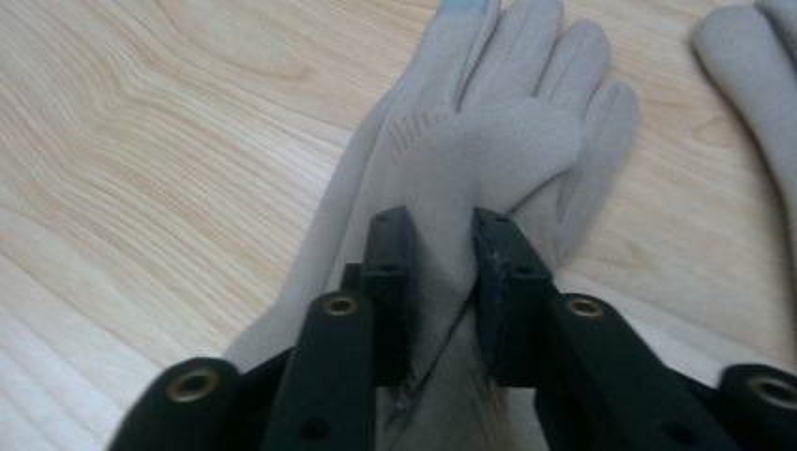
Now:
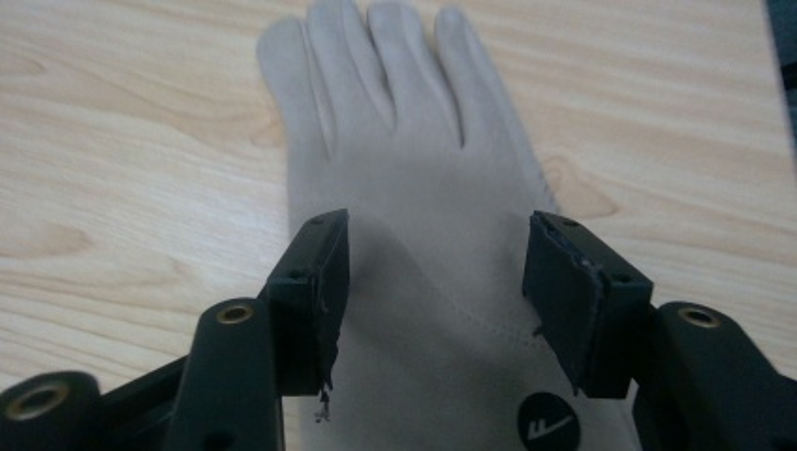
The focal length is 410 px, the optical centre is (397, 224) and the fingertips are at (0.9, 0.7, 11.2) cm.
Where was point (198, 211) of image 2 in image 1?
[648, 197]
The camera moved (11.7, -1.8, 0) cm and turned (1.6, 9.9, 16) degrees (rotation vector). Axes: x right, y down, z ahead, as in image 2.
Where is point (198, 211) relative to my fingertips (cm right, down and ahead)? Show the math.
Same point in image 1: (648, 197)
Lens distortion: small
With the camera's turn undone = (648, 197) rotated by (-1.6, -9.9, -16) degrees = (546, 157)
Shift in x = 546 − 198 = 348 px
Pixels from centre = 546 − 397 = 149 px
Depth = (focal length × move right − pixels from centre × move ahead) / shift = (410 × 11.7 − 149 × 0) / 348 = (4797 − 0) / 348 = 4797 / 348 = 13.8 cm
Right of the camera = (x − centre x) × depth / focal length = (198 − 397) × 13.8 / 410 = -6.7 cm
Down from the camera = (y − centre y) × depth / focal length = (211 − 224) × 13.8 / 410 = -0.4 cm
From the fingertips = (right, down, depth) − fingertips = (-6.7, -0.4, 13.8) − (0.9, 0.7, 11.2) = (-7.6, -1.1, 2.6) cm
If I closed now, would that point be between the fingertips? no
